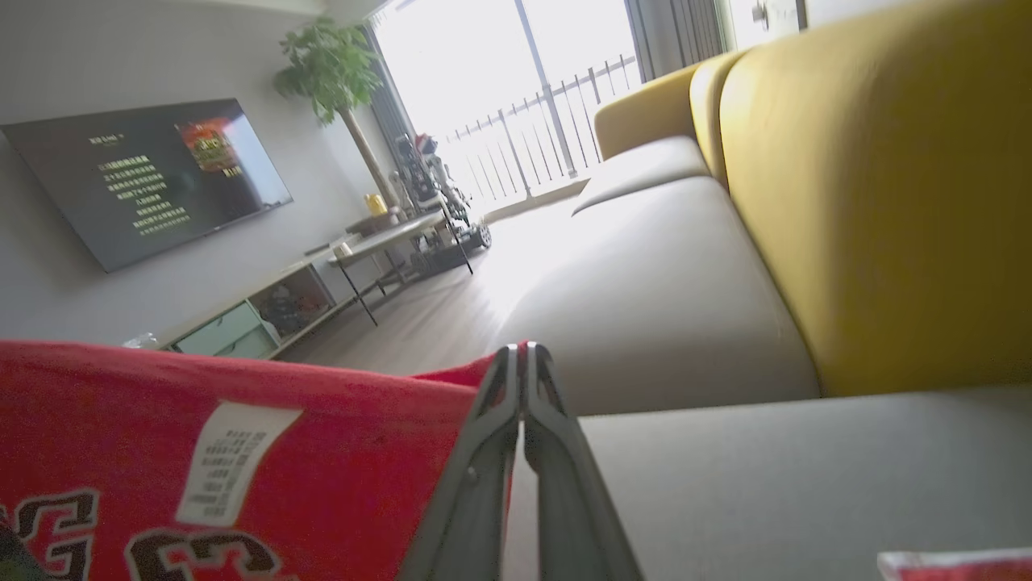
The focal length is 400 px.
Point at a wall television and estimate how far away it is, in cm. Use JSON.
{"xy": [144, 178], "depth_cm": 211.6}
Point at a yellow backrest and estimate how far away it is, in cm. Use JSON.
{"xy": [871, 202], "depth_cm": 39.8}
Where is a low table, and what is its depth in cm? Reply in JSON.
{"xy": [395, 234], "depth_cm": 245.5}
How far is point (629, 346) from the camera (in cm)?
63.8
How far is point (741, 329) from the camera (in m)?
0.578
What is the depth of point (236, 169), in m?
2.599
